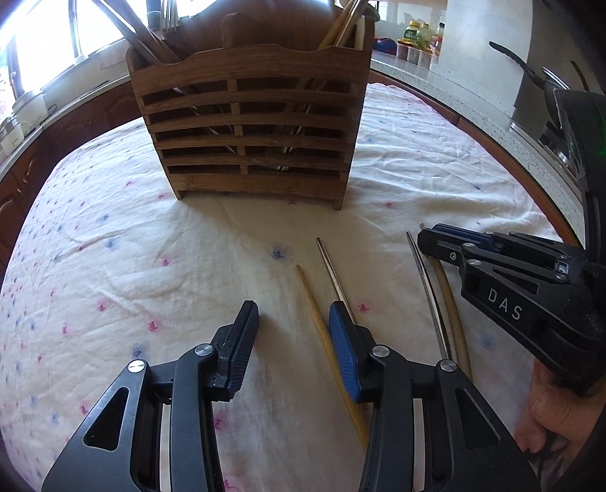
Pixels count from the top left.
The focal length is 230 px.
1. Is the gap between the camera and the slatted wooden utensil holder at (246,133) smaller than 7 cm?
No.
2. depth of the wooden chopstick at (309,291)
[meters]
Approximately 0.131 m.
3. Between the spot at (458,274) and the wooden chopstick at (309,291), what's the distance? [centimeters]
Approximately 11.2 cm.
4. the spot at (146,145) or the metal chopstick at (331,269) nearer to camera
The metal chopstick at (331,269).
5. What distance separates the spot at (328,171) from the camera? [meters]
Approximately 0.152 m.
